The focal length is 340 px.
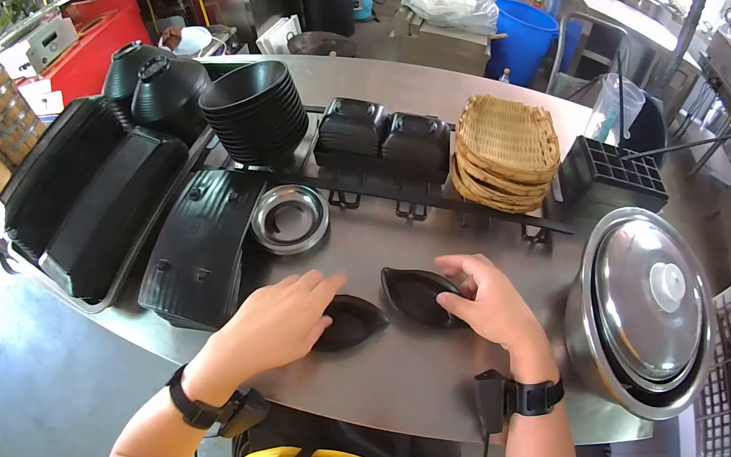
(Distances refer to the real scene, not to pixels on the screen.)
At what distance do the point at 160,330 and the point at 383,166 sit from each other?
1.327 feet

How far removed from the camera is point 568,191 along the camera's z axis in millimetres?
467

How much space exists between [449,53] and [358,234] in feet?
5.31

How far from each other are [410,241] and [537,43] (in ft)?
6.57

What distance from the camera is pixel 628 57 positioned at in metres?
1.15

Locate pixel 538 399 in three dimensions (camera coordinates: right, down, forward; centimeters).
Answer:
(18.0, 17.2, 28.1)

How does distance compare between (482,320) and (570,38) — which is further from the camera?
(570,38)

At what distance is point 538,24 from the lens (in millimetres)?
1656

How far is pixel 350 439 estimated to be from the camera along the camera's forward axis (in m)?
0.54

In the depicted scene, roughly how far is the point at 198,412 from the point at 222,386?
40 millimetres

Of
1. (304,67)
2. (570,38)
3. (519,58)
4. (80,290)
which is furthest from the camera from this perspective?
(519,58)

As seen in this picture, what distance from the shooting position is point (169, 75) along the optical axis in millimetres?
470

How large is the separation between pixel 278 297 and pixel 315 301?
0.122ft

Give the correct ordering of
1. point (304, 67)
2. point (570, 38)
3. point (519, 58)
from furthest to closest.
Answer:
point (519, 58)
point (570, 38)
point (304, 67)

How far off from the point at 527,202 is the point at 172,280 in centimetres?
46.2

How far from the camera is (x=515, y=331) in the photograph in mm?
309

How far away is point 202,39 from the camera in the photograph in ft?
4.84

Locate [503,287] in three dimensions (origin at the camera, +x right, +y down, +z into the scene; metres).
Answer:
(0.149, 0.063, 0.340)

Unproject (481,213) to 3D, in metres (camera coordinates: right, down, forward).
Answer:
(0.170, -0.022, 0.477)

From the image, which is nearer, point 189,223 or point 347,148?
point 189,223

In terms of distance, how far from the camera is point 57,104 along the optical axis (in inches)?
46.16

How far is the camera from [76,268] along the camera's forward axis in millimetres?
333

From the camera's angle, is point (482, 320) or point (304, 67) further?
point (304, 67)
